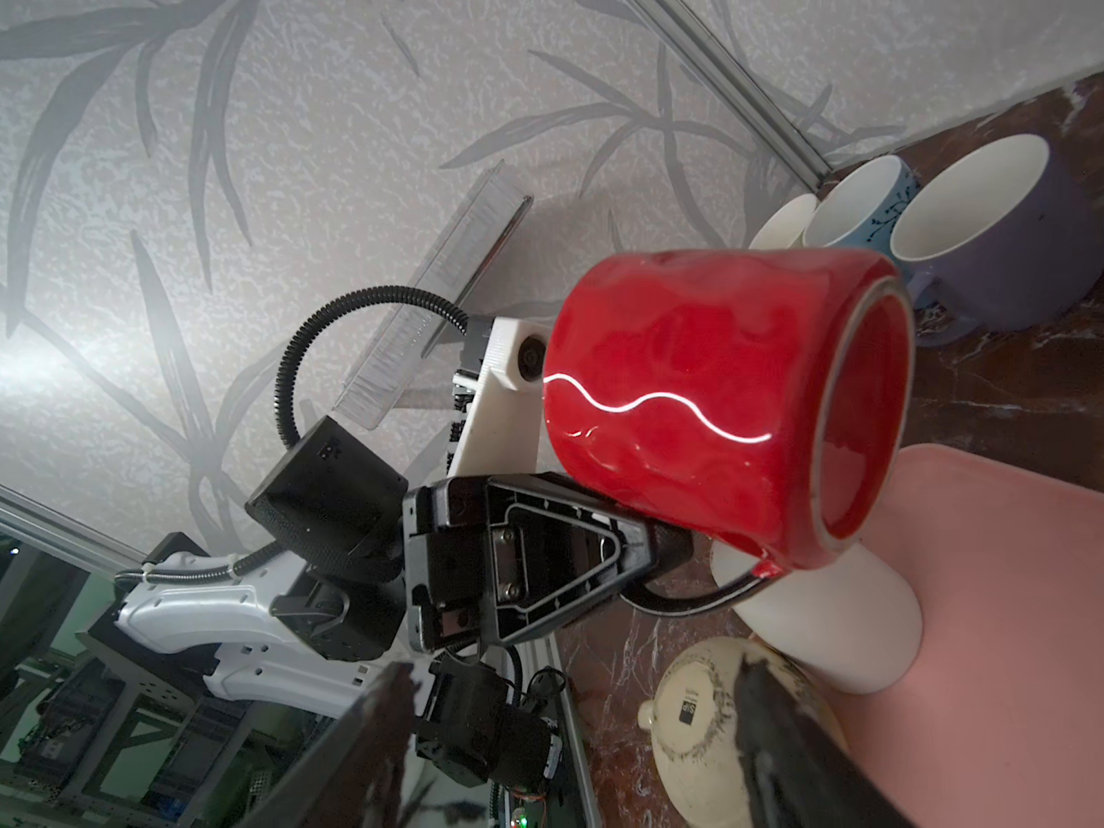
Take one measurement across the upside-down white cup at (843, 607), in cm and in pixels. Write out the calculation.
Real span ≈ 7.4 cm
Opposite edges: (801, 663), (880, 559)
Apparent span = sqrt((880 - 801)^2 + (663 - 559)^2) = 131 px
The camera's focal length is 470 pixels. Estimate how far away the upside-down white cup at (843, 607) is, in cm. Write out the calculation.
Depth = focal length * real span / apparent span = 470 * 7.4 / 131 = 26.5 cm
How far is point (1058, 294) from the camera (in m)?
0.291
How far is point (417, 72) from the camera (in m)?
0.608
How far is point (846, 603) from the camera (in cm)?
25.4
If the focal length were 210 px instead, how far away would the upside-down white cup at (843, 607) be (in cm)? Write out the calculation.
Depth = focal length * real span / apparent span = 210 * 7.4 / 131 = 11.9 cm
